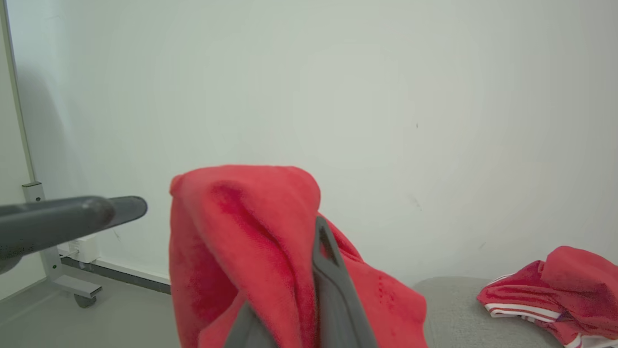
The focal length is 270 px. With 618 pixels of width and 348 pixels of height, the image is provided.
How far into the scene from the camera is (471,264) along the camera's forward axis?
0.602 m

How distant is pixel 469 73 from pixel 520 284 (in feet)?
1.295

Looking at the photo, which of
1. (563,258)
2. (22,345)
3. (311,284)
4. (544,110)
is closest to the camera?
(311,284)

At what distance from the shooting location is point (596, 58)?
0.482 meters

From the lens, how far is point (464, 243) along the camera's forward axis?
599 millimetres

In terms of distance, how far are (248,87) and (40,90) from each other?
2.425 ft

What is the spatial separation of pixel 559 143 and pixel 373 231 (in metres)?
0.410

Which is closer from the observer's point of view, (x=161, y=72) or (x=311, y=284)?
(x=311, y=284)

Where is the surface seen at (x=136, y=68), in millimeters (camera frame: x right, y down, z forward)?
(-463, -280, 739)

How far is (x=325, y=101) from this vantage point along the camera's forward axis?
626mm

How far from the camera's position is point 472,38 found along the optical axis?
53.2 centimetres

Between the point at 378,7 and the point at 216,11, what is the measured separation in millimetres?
364

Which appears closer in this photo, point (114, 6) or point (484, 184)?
point (484, 184)

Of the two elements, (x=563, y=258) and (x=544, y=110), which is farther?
(x=544, y=110)

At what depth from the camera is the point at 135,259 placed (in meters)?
0.885

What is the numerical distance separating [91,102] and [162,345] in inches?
28.74

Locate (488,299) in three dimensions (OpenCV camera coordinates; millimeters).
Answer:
(252, 175, 357)

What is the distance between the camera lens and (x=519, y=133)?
53.6 cm

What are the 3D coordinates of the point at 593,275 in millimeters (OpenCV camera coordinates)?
(316, 110, 274)

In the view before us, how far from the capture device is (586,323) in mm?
277

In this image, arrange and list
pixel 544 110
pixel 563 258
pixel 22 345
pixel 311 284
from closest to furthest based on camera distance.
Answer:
pixel 311 284, pixel 563 258, pixel 544 110, pixel 22 345

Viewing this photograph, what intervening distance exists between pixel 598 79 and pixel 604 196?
22.7 centimetres

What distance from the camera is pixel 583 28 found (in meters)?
0.480
